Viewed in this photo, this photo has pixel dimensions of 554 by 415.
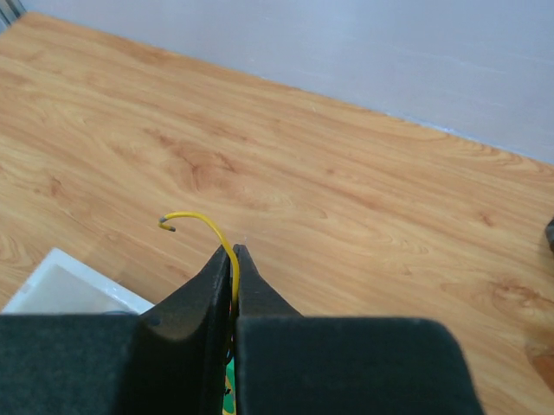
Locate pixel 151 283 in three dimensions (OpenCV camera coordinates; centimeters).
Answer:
(-11.6, 7.0, 33.6)

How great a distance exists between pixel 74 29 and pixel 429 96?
0.508 meters

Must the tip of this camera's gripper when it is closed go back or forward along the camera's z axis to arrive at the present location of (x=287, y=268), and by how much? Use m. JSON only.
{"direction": "forward", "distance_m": 0.192}

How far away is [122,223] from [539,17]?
39.5 cm

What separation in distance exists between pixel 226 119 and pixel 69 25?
329 mm

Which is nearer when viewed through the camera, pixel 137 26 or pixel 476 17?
pixel 476 17

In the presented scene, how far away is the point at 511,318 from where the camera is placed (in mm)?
315

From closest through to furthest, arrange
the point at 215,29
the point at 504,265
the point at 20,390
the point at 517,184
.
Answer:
1. the point at 20,390
2. the point at 504,265
3. the point at 517,184
4. the point at 215,29

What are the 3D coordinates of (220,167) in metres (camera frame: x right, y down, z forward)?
(-0.062, -0.043, 0.399)

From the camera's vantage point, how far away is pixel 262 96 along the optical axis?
0.448 metres

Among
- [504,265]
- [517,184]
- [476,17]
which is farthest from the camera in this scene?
[517,184]

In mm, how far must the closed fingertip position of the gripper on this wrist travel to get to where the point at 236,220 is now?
220

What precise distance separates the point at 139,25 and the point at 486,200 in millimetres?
468

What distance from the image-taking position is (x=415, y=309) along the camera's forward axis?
0.320 m

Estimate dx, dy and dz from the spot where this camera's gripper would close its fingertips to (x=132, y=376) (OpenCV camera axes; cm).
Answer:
(0.5, -0.4, -11.6)

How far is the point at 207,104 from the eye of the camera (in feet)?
1.464

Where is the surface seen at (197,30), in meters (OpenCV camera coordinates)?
(-0.098, -0.218, 0.449)

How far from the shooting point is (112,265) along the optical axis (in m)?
0.346

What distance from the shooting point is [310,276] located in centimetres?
33.6

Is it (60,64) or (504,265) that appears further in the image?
(60,64)

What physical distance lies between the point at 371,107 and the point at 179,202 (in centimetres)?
24.0

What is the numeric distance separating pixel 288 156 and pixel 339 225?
0.314 feet

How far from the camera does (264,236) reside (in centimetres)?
35.7

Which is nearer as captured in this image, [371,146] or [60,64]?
[371,146]

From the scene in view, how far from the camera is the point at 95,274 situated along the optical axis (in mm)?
260

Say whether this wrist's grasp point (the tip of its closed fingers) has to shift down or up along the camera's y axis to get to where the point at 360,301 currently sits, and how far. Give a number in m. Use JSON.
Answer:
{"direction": "down", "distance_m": 0.062}

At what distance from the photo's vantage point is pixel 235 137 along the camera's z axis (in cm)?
41.9
